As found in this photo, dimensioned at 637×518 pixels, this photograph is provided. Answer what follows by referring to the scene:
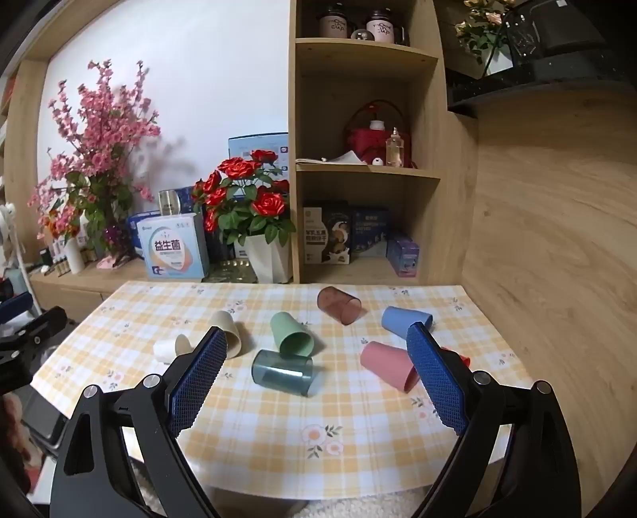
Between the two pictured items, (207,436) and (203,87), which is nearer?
(207,436)

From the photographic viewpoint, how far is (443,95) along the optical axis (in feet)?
1.66

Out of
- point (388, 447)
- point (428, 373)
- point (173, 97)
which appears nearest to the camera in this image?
point (428, 373)

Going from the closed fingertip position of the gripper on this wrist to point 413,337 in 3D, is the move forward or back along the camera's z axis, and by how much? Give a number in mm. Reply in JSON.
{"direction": "back", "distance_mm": 24}

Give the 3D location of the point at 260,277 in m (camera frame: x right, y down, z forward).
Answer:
(-0.177, 0.041, 0.791)

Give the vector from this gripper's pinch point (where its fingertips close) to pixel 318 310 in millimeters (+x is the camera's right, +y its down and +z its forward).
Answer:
(9, 82, 506)

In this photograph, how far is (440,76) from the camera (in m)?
0.49

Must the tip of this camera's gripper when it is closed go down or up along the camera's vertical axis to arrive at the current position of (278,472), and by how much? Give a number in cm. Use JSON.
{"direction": "down", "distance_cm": 25.3}

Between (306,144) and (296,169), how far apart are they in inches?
14.14

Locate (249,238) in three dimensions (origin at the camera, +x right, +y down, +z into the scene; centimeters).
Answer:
(-18.9, -7.7, 69.4)

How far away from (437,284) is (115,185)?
1.44 meters

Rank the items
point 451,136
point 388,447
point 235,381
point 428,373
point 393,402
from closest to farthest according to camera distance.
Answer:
point 428,373
point 388,447
point 393,402
point 235,381
point 451,136

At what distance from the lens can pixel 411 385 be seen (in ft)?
1.24

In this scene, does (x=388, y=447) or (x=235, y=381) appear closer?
(x=388, y=447)

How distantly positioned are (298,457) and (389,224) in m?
0.88

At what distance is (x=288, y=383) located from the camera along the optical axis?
1.190 feet

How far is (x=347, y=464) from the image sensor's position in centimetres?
26.2

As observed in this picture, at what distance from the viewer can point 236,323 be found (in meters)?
0.57

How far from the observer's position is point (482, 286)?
0.59 metres

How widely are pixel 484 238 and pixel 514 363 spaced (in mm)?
360

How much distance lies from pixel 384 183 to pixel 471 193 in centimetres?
40.6

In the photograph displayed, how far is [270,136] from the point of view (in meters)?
0.83

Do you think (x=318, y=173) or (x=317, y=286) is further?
(x=318, y=173)

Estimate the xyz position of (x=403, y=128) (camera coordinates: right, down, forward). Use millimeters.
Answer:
(345, -521, 797)

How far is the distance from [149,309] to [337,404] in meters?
0.59

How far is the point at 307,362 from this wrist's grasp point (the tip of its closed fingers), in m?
0.29

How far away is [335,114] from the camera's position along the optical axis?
2.734 ft
